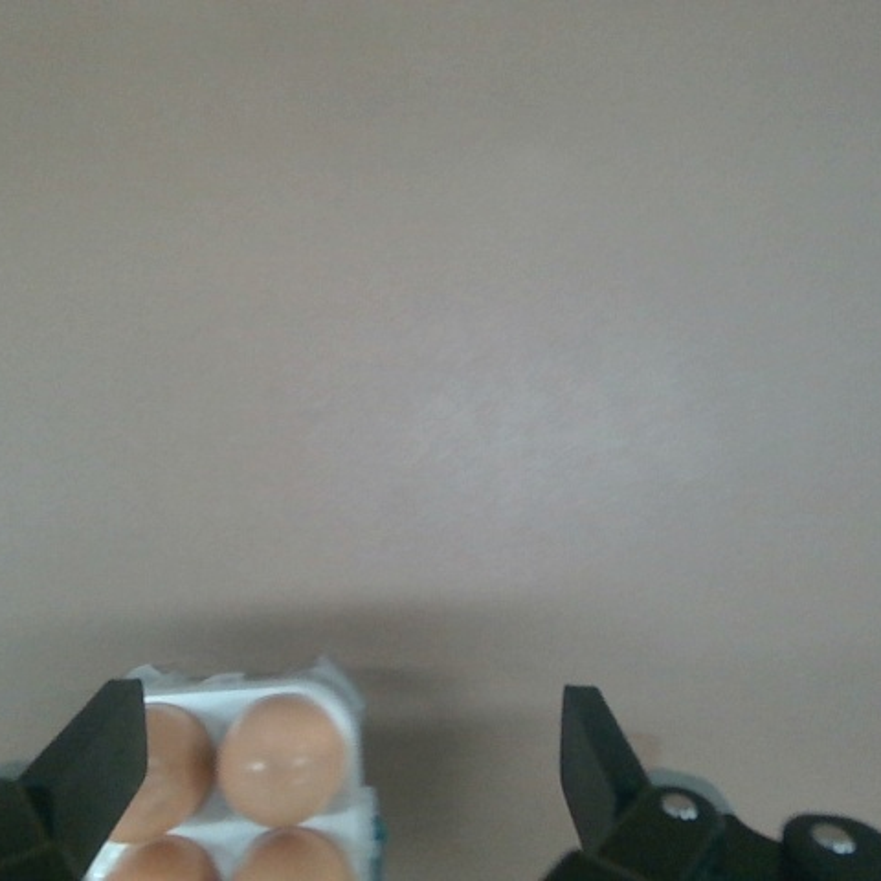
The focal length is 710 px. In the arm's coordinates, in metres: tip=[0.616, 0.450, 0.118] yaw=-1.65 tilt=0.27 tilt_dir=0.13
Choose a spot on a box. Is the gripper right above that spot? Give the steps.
Box: pixel (338, 694)
Going straight down, the gripper lands at: (395, 637)
Gap right in the image: about -0.021 m
Gap up in the image: about -0.019 m
Image right, in the arm's axes = (cos(yaw), sin(yaw)) = (cos(-1.65), sin(-1.65)) = (-0.079, -0.997)
Image up, in the arm's axes = (-sin(yaw), cos(yaw)) = (0.997, -0.079)
Move = gap right * image right + gap up * image up = -0.021 * (-0.079, -0.997) + (-0.019) * (0.997, -0.079) = (-0.017, 0.022) m
Goal = tip + move = (0.616, 0.450) + (-0.017, 0.022) = (0.599, 0.472) m
Length of the move = sqrt((-0.017)^2 + 0.022^2) = 0.028 m
Lined up (within 0.02 m)? 0.028 >= 0.02, so no
